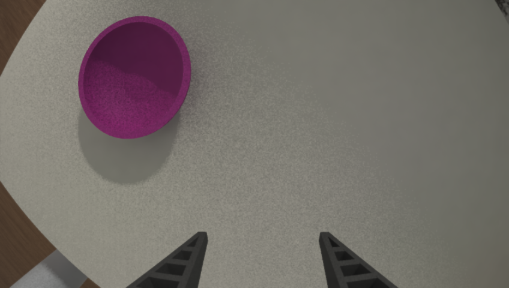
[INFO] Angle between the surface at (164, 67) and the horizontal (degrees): 28 degrees
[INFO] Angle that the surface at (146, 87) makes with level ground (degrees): 0 degrees
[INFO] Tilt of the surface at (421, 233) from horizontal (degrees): 0 degrees
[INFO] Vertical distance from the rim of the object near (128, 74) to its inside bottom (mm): 25 millimetres
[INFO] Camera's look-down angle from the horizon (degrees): 83 degrees
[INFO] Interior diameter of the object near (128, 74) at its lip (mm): 73 millimetres
